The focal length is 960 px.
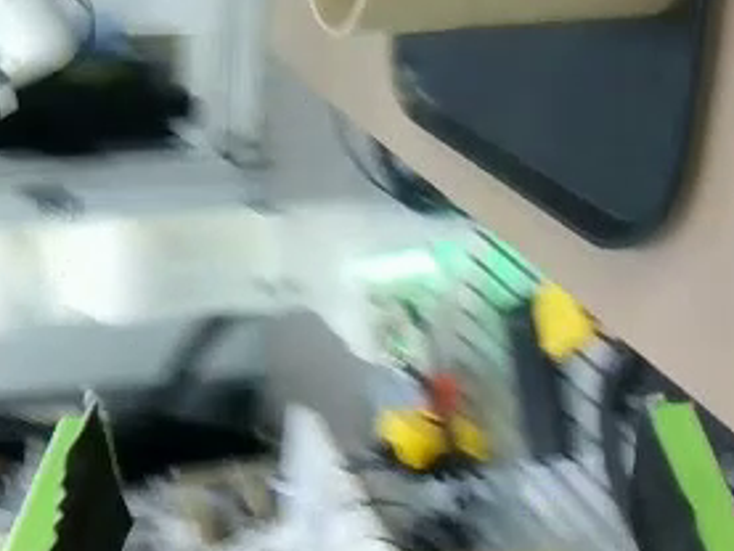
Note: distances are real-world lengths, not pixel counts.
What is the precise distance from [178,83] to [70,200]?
2.473ft

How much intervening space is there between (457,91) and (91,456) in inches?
20.32

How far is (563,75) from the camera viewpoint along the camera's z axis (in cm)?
49.6

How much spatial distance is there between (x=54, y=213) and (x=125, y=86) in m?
0.747

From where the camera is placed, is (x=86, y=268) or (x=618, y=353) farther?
(x=86, y=268)

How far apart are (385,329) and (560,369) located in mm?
239

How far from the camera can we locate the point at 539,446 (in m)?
0.817

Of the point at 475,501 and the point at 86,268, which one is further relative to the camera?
the point at 475,501

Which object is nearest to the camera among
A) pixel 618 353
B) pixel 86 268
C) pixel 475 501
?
pixel 618 353

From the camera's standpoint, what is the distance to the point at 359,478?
115.6 centimetres

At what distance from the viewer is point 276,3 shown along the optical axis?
1.019 metres

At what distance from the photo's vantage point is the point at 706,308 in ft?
1.364

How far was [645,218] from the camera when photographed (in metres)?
0.435

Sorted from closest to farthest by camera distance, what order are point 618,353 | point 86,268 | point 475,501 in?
point 618,353 < point 86,268 < point 475,501

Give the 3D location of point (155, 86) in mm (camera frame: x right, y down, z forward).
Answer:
(-928, -815, 4061)

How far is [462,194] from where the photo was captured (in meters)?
0.635

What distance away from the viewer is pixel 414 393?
3.399 ft

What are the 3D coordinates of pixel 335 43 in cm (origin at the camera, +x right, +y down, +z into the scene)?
(-2.9, -20.8, 84.8)

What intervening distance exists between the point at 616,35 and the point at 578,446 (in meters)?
0.430

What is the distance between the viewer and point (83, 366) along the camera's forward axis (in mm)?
4626

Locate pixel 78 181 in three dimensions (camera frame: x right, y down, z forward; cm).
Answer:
(-133.6, -41.7, 429.2)

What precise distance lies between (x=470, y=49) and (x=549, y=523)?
1.485 feet
